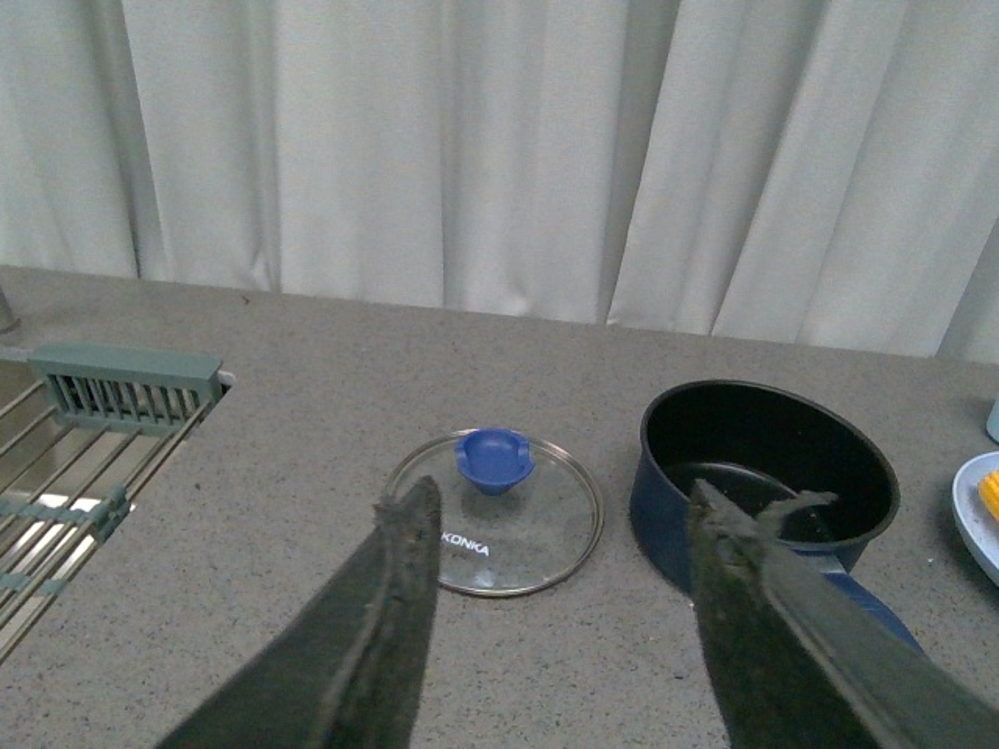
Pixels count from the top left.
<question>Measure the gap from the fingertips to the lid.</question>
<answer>about 38.8 cm</answer>
